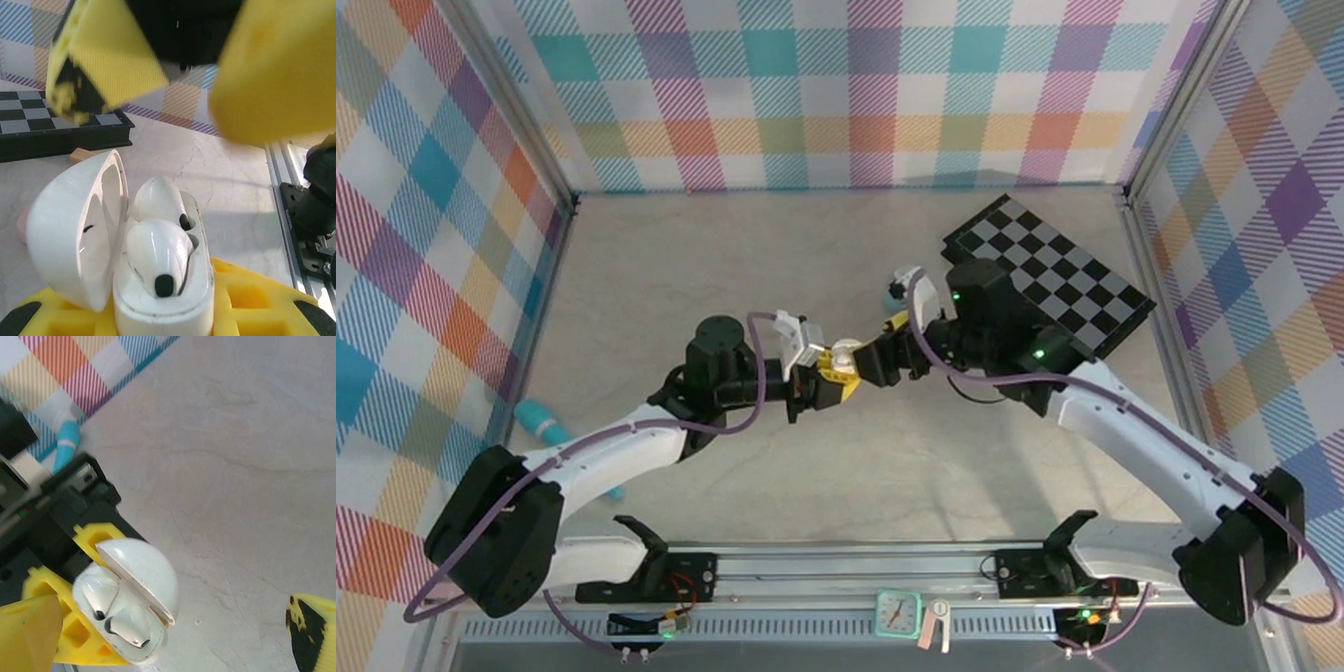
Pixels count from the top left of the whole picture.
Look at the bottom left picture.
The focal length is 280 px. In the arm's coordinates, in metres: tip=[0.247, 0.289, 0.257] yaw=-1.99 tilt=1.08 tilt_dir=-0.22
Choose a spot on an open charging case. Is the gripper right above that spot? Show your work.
Open charging case: at (141, 577)
Spot straight below the gripper: (258, 658)
Gap right in the picture ≈ -0.014 m
Gap up in the picture ≈ 0.014 m
Picture right, in the arm's axes = (cos(yaw), sin(yaw)) = (cos(-1.99), sin(-1.99)) = (-0.407, -0.913)
Picture up, in the arm's axes = (-sin(yaw), cos(yaw)) = (0.913, -0.407)
Move = gap right × picture right + gap up × picture up = -0.014 × (-0.407, -0.913) + 0.014 × (0.913, -0.407) = (0.018, 0.007) m
New position = tip + move = (0.247, 0.289) + (0.018, 0.007) = (0.265, 0.296) m
Length of the move = √(0.018² + 0.007²) = 0.019 m
Lined up (within 0.02 m)? 0.019 < 0.02, so yes
